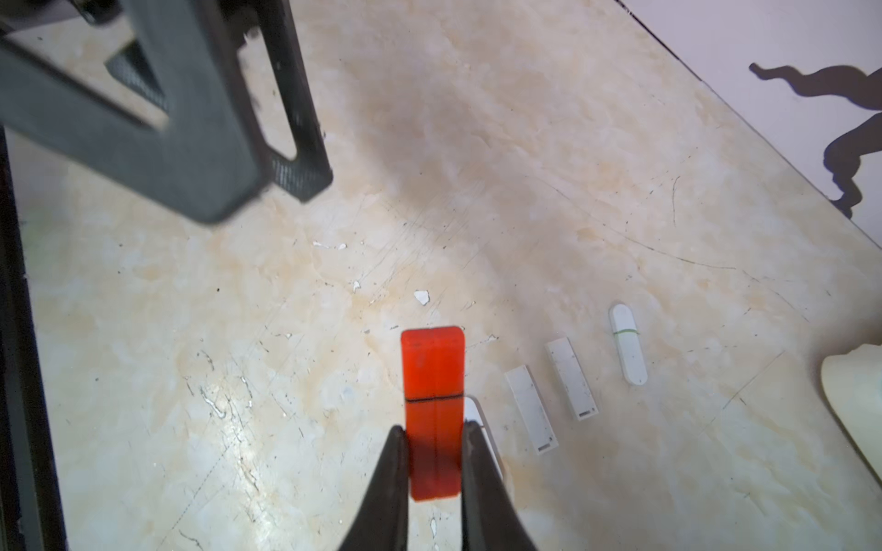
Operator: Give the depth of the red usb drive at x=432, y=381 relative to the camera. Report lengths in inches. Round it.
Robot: 3 in
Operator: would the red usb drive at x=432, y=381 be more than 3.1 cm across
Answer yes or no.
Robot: no
